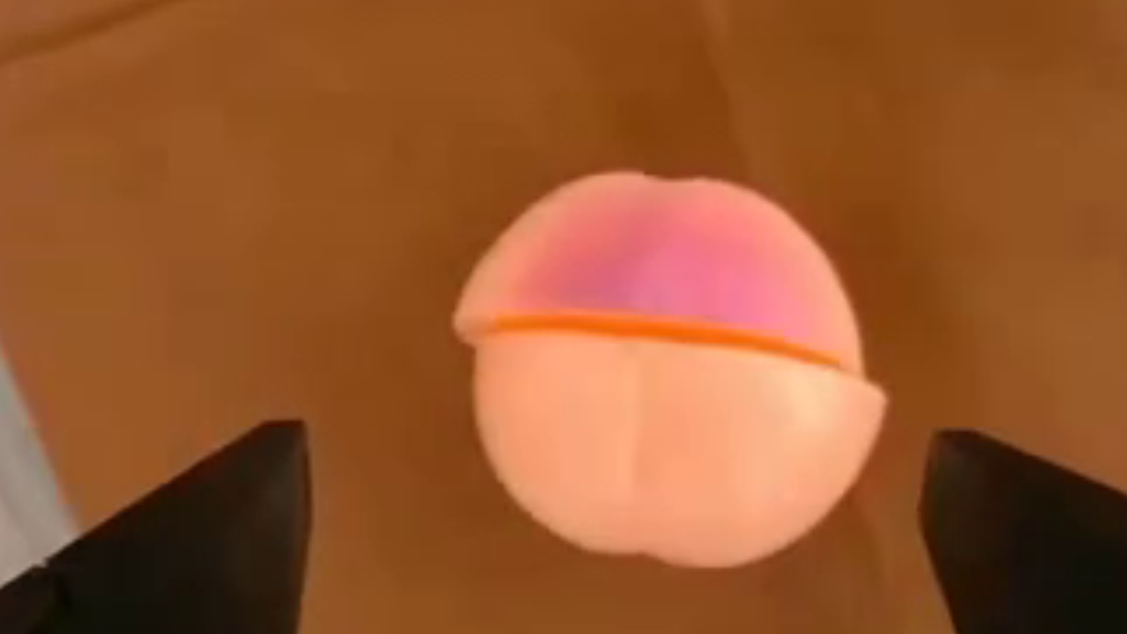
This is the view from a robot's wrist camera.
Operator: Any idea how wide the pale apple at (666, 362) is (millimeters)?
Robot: 51
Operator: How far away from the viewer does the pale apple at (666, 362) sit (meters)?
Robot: 0.134
